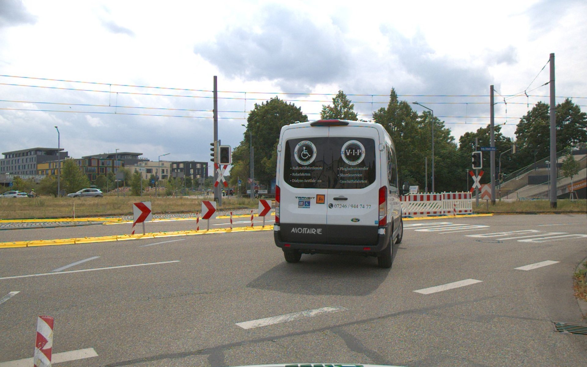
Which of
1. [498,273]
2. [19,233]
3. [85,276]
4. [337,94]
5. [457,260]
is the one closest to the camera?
[85,276]

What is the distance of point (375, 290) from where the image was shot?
7.14m

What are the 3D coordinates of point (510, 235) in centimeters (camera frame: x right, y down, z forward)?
(623, 155, 1451)

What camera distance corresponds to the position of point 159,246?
11206 millimetres

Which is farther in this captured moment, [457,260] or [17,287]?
[457,260]

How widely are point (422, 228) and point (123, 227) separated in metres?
9.77

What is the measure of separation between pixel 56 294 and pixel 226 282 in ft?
7.56

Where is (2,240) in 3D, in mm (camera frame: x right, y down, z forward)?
(-7223, 1405, 12052)

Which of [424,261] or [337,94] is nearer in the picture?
[424,261]

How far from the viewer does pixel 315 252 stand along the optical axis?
902cm

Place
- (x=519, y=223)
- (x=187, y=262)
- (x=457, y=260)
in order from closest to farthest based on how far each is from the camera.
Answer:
(x=187, y=262) → (x=457, y=260) → (x=519, y=223)

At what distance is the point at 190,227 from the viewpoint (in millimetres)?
15961

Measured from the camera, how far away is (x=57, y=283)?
726cm

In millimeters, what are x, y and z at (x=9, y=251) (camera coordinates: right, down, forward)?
(-5978, 1406, 10230)

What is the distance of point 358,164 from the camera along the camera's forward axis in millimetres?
7966

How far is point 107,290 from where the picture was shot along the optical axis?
268 inches

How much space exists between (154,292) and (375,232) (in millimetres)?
3455

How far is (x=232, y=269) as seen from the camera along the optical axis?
333 inches

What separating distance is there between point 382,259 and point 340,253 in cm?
84

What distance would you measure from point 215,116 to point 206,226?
19.6 meters

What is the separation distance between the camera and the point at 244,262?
9.20 m

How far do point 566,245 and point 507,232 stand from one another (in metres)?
3.20
